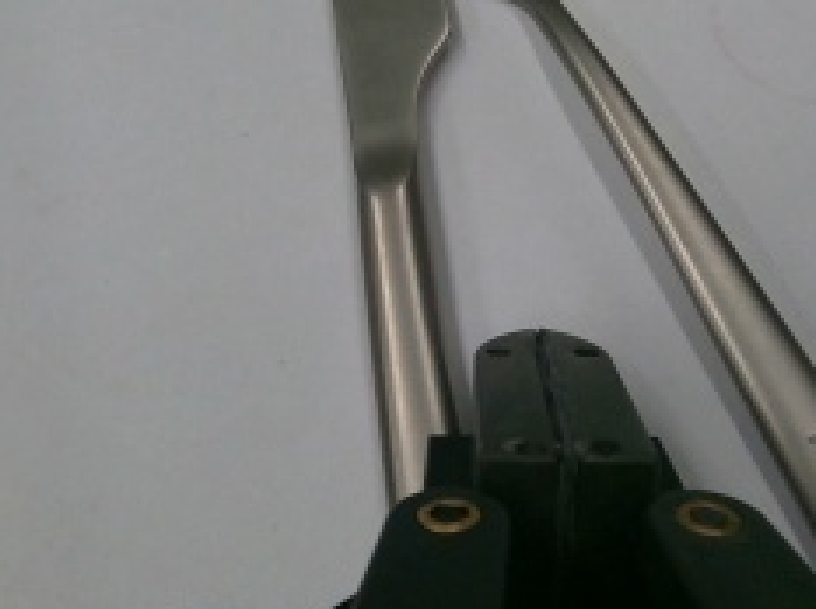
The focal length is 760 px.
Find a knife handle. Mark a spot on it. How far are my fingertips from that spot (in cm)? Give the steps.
Where the fingertips would meet: pixel (518, 379), depth ≈ 11.2 cm
Knife handle: pixel (415, 397), depth ≈ 11.2 cm
Ahead = object depth - fingertip depth = 11.2 - 11.2 = 0.0 cm
Right of the fingertips ≈ -1.5 cm
Down from the fingertips ≈ 0.3 cm
Straight-line distance = √(ahead² + right² + down²) = √(0.0² + (-1.5)² + 0.3²) = 1.5 cm
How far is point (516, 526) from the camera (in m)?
0.075
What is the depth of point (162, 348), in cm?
12.7
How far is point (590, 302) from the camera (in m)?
0.119
